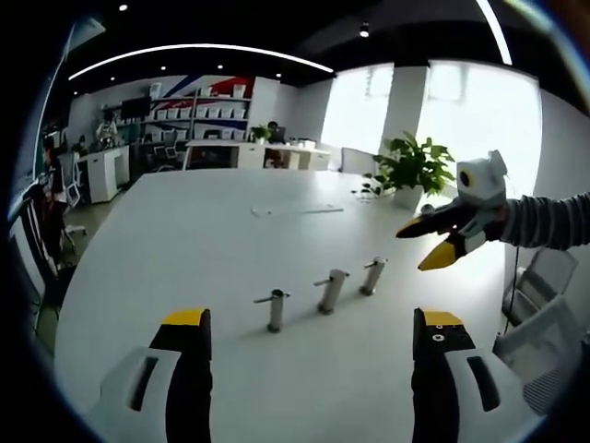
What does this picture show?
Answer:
A fisheye view of an office with a large white table holding small metal cylinders, while a gripper with yellow-tipped fingers reaches in from the right.
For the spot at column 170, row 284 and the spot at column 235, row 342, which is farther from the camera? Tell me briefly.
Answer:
The spot at column 170, row 284, I'd say.
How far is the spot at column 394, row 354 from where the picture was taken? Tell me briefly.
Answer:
I'd estimate 19.4 cm.
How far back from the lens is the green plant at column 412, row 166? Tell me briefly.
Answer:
Roughly 75.9 cm from the viewpoint.
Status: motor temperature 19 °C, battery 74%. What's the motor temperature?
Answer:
The motor temperature is 19 °C.
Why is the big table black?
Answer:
It's white, not black.
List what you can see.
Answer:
I can see a white table, small metal cylinders, grippers with yellow tips, a leafy plant, chairs, shelves, windows and ceiling lights.
